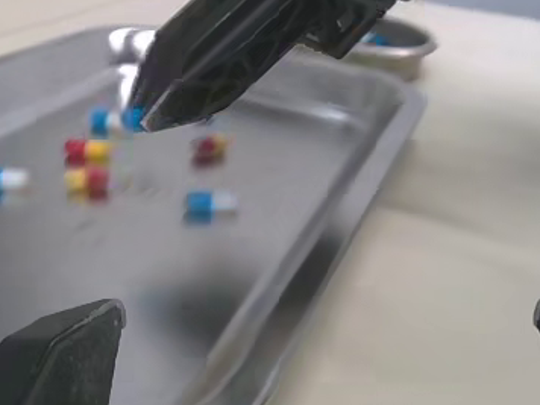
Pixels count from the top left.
Depth reading at the spot at (81,254)? 219 millimeters
Which is the far one, the spot at (194,357) or the spot at (29,166)? the spot at (29,166)
I want to know how far the spot at (217,339) is from the camera. 186 millimeters
Roughly how far is the spot at (458,205) from the spot at (29,166) in the actual scene? 201 millimeters
How much further from the camera does the spot at (458,205) appear to be than the spot at (392,295)? 66 millimeters
